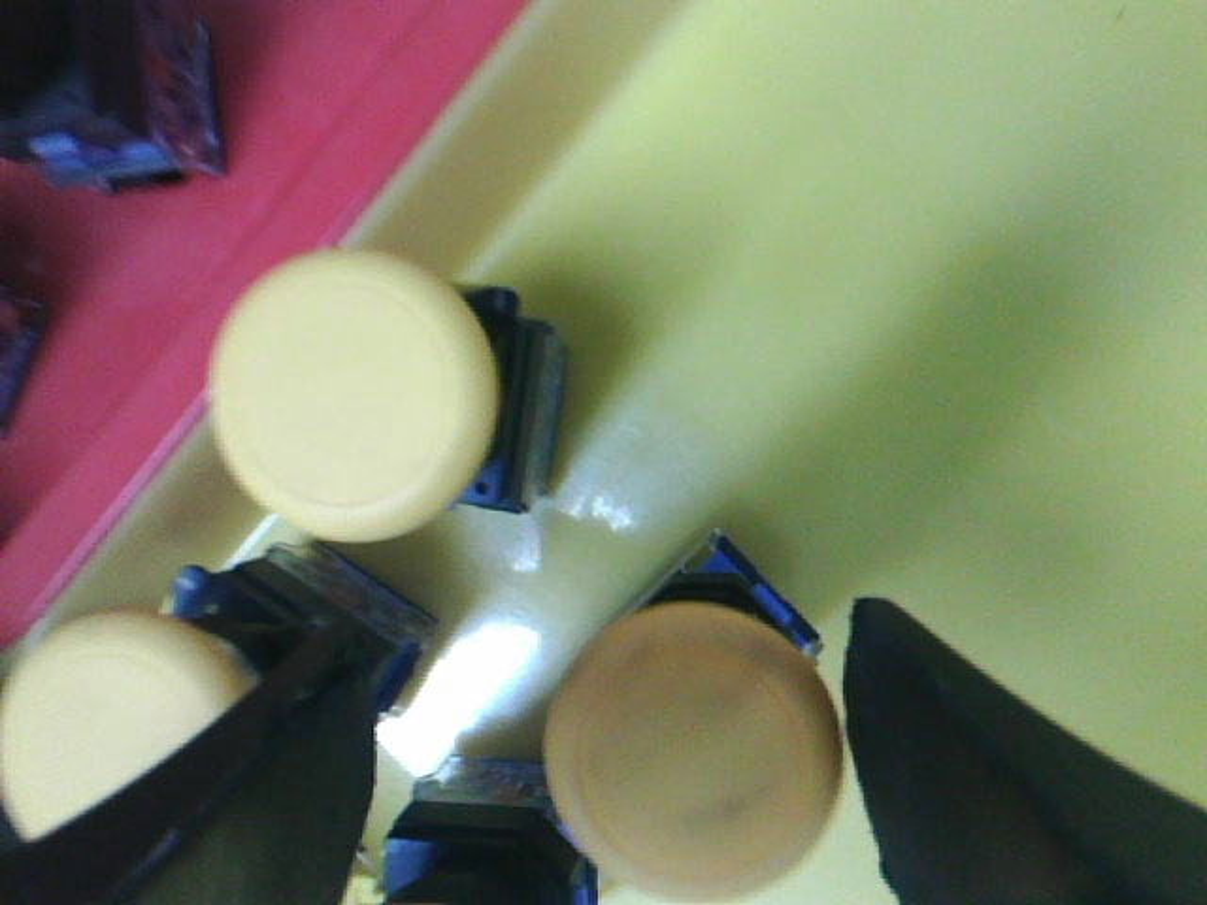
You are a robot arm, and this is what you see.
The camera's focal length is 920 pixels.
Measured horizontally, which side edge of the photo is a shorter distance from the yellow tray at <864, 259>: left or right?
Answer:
right
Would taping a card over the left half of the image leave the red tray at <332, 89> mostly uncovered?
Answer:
no
